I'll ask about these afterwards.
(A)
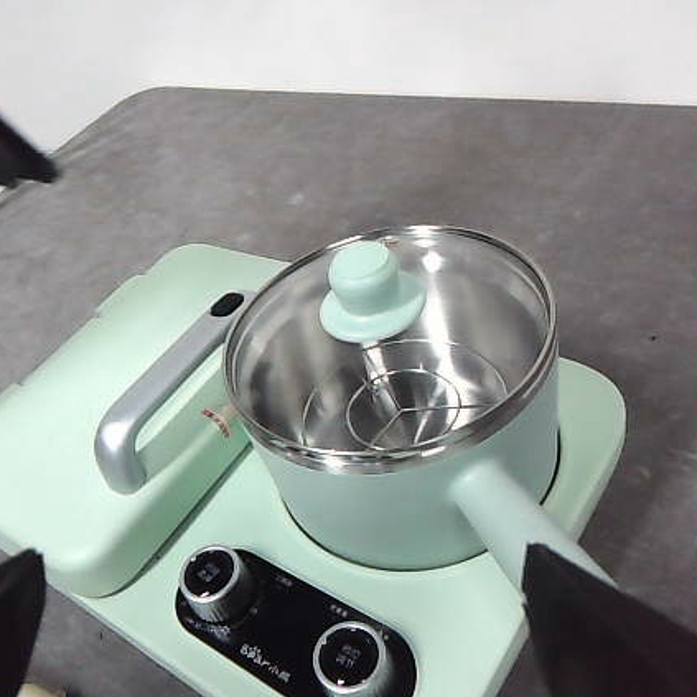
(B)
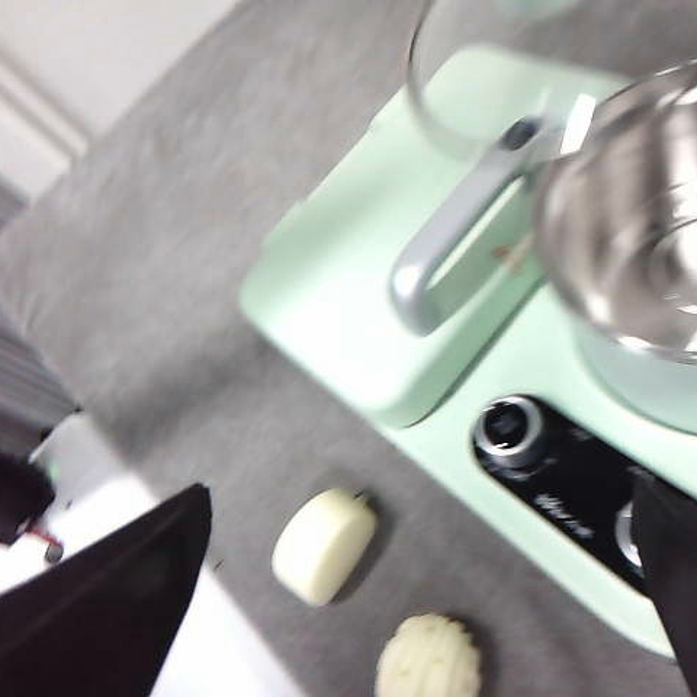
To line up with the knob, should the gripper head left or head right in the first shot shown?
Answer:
left
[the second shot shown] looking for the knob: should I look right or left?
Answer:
right
